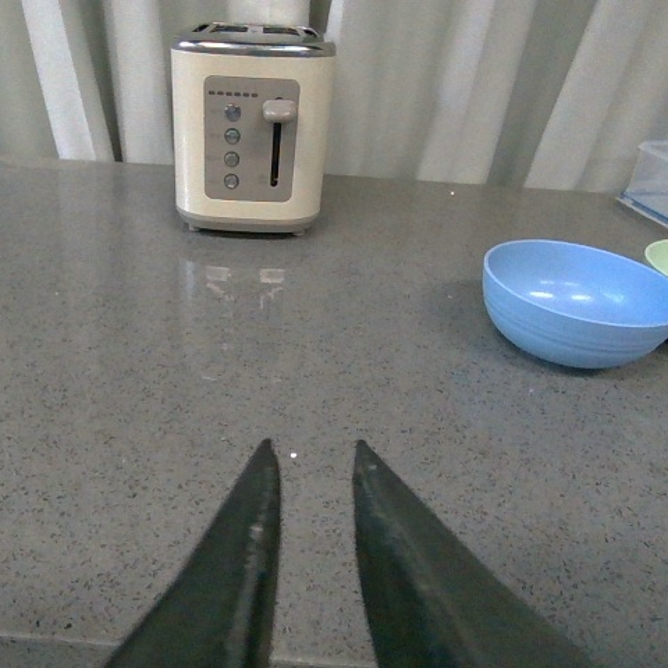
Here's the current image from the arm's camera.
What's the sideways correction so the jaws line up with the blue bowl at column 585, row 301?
For the blue bowl at column 585, row 301: 10.4 inches right.
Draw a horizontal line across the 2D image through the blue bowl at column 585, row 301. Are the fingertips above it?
No.
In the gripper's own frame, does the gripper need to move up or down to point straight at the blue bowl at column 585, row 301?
Go down.
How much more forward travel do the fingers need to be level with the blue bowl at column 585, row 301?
The blue bowl at column 585, row 301: 13.2 inches.
